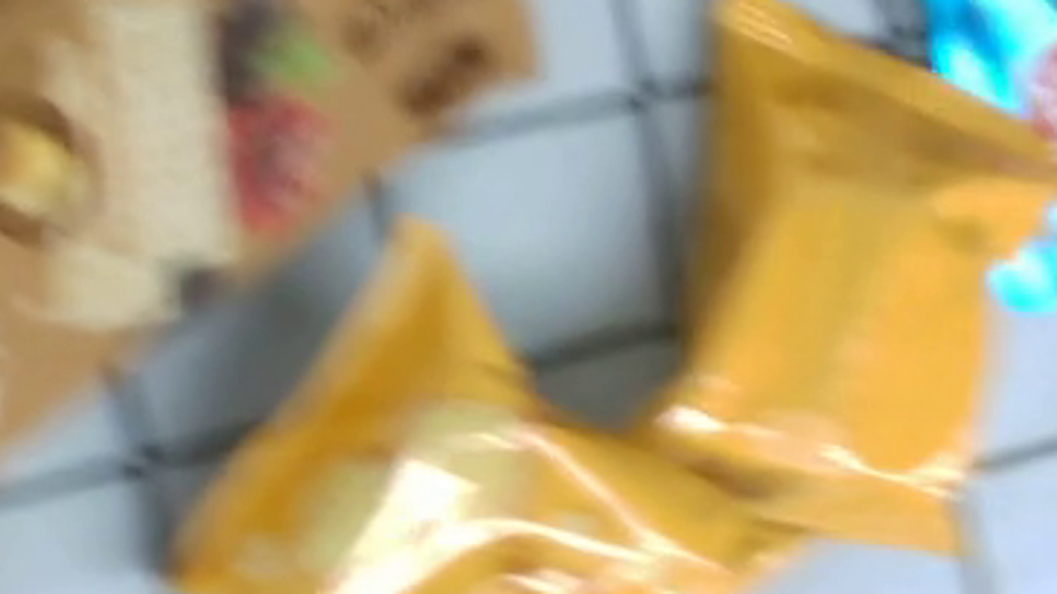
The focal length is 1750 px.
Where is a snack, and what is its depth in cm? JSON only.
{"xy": [875, 187], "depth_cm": 28.3}
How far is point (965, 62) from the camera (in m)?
0.316
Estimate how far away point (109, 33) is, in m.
0.233
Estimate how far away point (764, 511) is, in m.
0.292
